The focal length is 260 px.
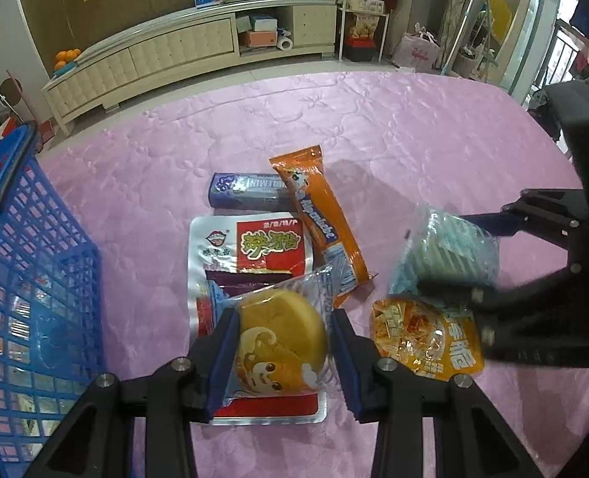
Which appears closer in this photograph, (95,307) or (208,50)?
(95,307)

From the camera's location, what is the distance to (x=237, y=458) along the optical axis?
0.112m

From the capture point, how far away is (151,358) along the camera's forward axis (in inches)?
5.58

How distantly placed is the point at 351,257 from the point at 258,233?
67 millimetres

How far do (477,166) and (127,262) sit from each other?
36.4 centimetres

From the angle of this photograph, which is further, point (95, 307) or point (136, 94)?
point (136, 94)

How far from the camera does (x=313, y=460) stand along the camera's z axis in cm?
11.3

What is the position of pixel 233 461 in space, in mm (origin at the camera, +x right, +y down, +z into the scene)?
(-35, 132, 111)

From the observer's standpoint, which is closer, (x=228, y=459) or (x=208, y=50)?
(x=228, y=459)

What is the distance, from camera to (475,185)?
0.226 m

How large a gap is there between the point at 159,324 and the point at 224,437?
0.284 ft

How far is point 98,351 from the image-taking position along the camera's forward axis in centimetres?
13.3

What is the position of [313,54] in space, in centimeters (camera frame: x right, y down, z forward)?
(13.6, -116.8, 135.8)

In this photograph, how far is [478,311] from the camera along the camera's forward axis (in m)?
0.107

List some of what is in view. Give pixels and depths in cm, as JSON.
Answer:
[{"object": "wrapped round yellow cake", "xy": [279, 344], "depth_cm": 10.6}, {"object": "red-and-silver pouch", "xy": [253, 250], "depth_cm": 17.7}, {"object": "yellow-orange snack pouch", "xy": [424, 344], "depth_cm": 14.6}, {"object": "low cream cabinet", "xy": [193, 48], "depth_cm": 102.8}, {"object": "orange stick pack", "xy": [321, 215], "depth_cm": 16.1}, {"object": "purple-blue tube", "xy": [249, 190], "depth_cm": 18.8}]

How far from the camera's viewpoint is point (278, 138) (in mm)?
248

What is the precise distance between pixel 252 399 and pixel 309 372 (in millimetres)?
52

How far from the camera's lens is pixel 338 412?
13.0 cm
